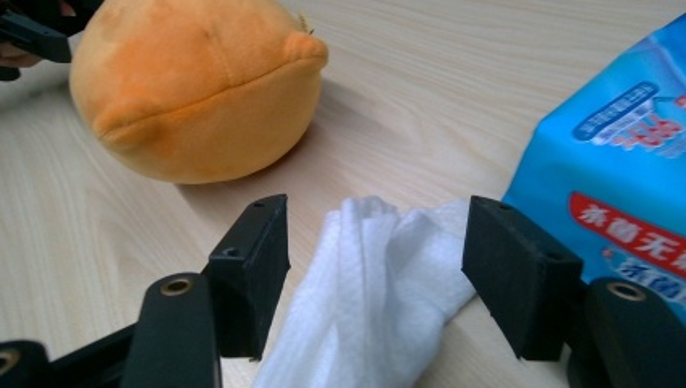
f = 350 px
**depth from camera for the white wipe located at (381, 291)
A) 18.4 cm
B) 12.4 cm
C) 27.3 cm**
B

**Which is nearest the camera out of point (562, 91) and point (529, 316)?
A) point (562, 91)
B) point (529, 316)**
B

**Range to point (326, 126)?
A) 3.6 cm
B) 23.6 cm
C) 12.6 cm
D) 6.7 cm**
B

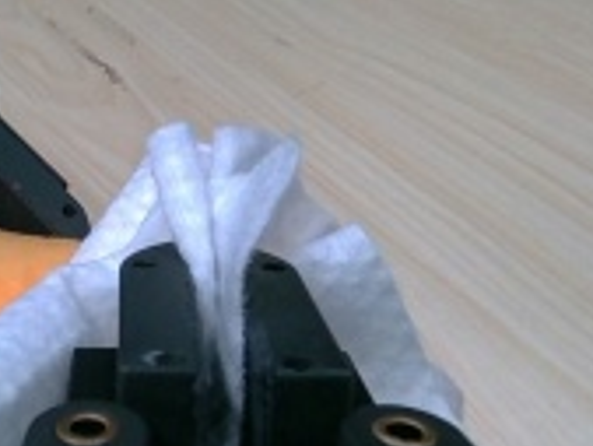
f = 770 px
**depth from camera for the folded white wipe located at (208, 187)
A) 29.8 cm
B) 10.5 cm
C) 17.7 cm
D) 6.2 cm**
B

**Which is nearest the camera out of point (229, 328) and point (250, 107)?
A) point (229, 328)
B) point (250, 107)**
A

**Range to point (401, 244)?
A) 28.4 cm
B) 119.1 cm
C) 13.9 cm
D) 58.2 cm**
A

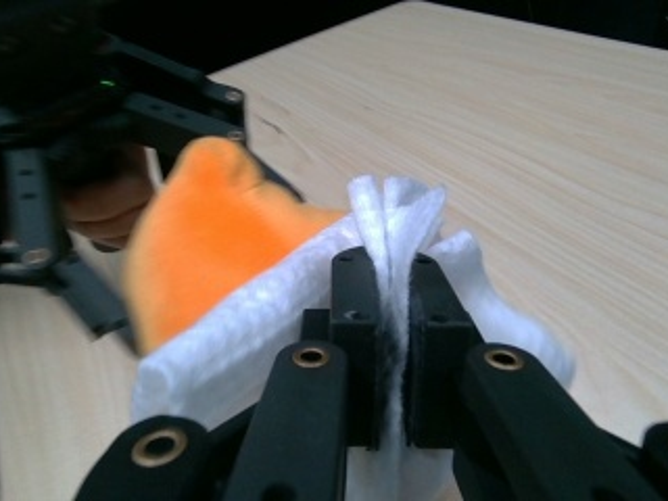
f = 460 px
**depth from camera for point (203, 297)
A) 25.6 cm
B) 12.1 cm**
B

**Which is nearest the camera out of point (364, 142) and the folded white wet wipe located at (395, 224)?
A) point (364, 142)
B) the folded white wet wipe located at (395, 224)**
B

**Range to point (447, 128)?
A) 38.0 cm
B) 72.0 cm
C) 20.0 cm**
A

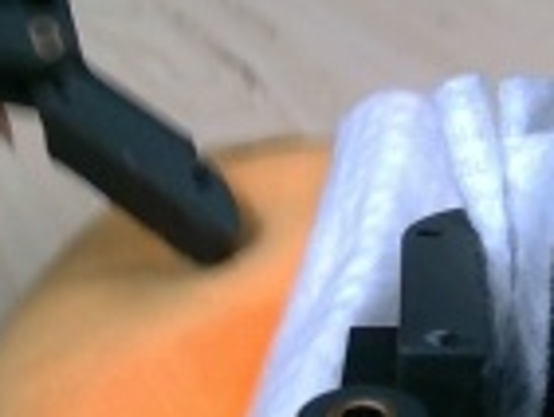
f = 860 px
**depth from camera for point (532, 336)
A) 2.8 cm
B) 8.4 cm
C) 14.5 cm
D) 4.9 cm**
B

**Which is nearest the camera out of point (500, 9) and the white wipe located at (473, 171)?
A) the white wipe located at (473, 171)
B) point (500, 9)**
A

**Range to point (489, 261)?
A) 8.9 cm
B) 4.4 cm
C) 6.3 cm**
A

